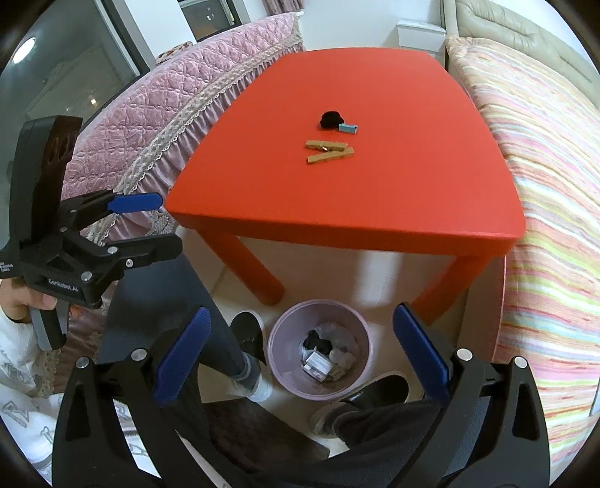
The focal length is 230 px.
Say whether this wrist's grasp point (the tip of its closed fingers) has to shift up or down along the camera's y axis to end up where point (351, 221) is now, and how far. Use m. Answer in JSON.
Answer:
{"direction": "up", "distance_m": 0.059}

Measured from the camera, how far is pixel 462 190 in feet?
0.712

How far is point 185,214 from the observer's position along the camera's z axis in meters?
0.305

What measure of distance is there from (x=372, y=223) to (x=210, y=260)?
0.640 meters

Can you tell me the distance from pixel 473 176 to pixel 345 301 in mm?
509

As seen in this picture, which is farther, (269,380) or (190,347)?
(269,380)

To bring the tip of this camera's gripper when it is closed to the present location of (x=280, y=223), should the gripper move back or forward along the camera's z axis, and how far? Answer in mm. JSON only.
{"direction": "forward", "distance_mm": 127}

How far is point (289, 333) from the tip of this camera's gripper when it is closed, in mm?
425

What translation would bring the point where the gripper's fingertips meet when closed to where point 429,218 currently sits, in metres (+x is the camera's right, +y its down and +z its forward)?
(0.133, -0.062, 0.082)

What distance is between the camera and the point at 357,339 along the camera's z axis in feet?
1.779

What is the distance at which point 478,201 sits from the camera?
205 millimetres

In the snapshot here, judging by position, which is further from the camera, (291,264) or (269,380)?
(291,264)

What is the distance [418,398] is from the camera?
457mm

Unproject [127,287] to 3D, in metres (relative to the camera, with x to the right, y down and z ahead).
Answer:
(-0.232, 0.059, 0.245)

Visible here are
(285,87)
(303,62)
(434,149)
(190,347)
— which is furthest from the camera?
(303,62)

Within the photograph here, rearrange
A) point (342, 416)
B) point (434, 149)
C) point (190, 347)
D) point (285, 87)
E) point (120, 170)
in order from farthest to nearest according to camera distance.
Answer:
1. point (285, 87)
2. point (342, 416)
3. point (120, 170)
4. point (434, 149)
5. point (190, 347)

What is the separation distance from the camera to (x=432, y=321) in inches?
19.48

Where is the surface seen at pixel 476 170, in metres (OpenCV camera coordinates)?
(0.231, -0.095, 0.225)

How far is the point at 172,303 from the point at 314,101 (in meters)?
0.413

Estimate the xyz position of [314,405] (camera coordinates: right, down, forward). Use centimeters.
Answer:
(4.2, 44.5, 52.4)

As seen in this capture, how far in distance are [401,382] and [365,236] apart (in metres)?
0.483

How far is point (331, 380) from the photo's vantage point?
0.519 metres

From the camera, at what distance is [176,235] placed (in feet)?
0.451

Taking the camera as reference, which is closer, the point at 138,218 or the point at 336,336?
the point at 138,218

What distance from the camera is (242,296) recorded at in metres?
0.736

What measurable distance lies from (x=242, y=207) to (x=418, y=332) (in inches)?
9.54

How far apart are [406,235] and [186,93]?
0.531m
